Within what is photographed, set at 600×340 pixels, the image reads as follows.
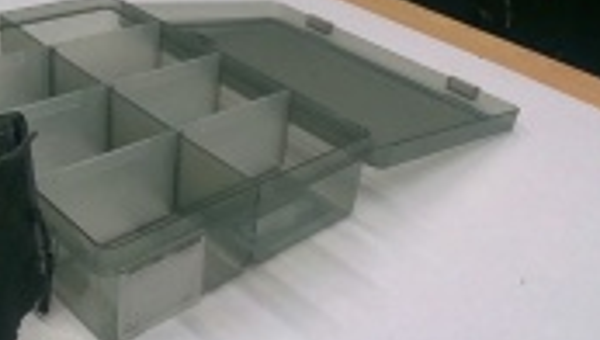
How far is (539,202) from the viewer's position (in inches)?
14.20

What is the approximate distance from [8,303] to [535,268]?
0.880ft

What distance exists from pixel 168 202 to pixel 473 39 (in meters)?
0.352

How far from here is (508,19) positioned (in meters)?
1.885

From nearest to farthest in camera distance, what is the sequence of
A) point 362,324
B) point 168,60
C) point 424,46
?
point 362,324 → point 168,60 → point 424,46

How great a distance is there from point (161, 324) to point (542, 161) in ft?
0.742

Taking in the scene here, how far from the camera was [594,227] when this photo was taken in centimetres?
35.0

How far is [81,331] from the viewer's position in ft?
0.850

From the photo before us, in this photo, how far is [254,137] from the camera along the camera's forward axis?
0.332 meters

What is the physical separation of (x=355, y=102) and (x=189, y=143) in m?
0.143

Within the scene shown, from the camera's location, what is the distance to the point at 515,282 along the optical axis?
1.011 feet

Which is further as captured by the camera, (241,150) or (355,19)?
(355,19)

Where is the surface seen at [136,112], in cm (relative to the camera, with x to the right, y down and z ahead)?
(-6.7, -2.4, 31.4)

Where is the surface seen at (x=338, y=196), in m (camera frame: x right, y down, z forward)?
(0.016, 0.010, 0.313)

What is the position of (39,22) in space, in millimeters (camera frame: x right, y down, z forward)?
(-135, -77, 390)

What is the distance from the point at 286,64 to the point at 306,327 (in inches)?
8.14

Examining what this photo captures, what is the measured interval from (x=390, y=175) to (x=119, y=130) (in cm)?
12.8

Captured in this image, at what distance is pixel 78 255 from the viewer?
241 mm

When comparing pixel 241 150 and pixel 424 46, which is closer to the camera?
pixel 241 150

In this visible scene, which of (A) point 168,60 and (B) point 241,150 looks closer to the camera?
(B) point 241,150

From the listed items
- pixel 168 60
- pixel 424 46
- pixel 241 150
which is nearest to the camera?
pixel 241 150

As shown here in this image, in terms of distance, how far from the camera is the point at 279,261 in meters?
0.302

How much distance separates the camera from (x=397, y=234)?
32.6 cm
